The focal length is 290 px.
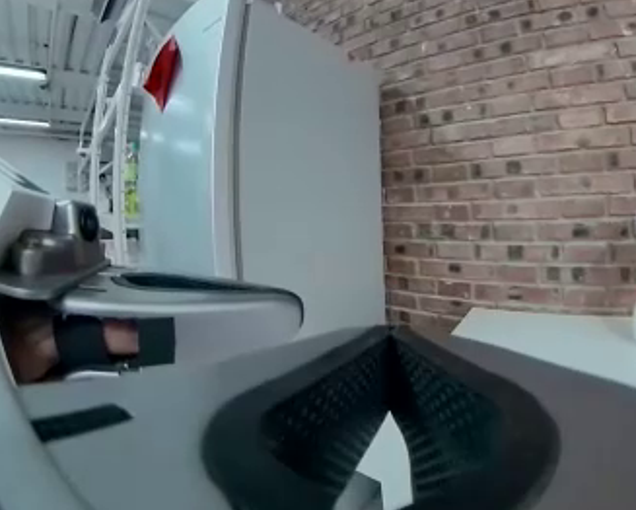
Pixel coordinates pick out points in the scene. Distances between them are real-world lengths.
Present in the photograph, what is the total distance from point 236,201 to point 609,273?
86.6 centimetres

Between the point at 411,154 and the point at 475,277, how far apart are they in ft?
1.41

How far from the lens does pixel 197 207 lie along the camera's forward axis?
53.8 cm

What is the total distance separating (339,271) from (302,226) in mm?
176

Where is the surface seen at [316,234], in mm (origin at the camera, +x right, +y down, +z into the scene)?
(-5, -47, 695)

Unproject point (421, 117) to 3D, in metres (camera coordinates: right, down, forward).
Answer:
(0.310, -0.423, 0.803)

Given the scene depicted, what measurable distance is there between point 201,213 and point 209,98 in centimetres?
20.3

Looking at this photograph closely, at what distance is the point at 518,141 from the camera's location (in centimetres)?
61.2

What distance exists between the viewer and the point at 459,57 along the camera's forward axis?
0.67m

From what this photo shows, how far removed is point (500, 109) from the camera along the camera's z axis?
0.62 metres

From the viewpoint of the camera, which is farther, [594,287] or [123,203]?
[123,203]

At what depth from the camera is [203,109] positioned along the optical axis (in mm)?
497

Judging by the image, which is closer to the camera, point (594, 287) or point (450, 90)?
point (594, 287)

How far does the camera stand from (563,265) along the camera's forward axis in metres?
0.59

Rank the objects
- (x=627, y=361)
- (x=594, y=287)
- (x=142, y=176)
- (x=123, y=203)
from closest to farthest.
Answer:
(x=627, y=361) < (x=594, y=287) < (x=142, y=176) < (x=123, y=203)

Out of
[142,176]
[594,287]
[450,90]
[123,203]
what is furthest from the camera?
[123,203]

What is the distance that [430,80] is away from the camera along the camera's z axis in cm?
75.4

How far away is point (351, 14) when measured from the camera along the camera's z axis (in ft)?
3.03

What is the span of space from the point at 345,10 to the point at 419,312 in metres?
1.20

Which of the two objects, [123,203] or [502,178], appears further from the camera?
[123,203]

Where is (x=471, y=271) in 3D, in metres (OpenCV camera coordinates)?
(0.436, 0.063, 0.782)

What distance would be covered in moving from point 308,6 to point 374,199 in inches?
40.26

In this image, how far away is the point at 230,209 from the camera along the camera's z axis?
526mm
